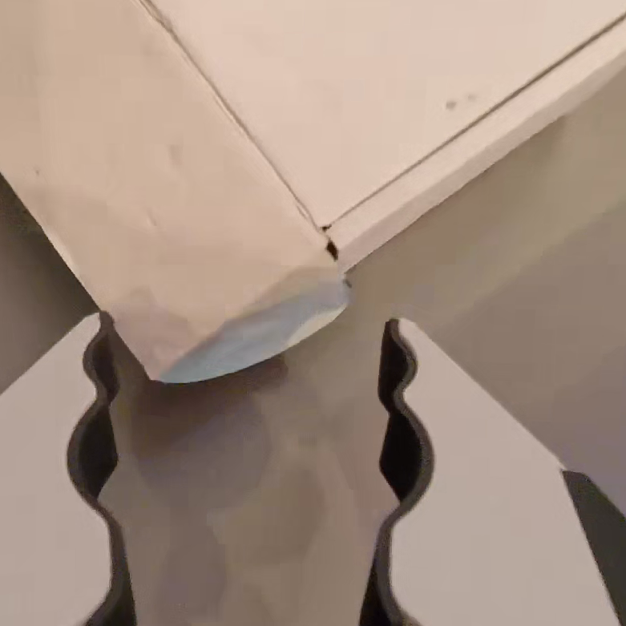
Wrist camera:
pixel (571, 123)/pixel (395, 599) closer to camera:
pixel (395, 599)
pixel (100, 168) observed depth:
14.8 cm
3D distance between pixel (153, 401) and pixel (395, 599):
12.1 cm
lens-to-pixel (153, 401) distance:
17.8 cm
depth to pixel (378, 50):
14.9 cm
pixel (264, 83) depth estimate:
14.5 cm
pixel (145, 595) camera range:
16.5 cm
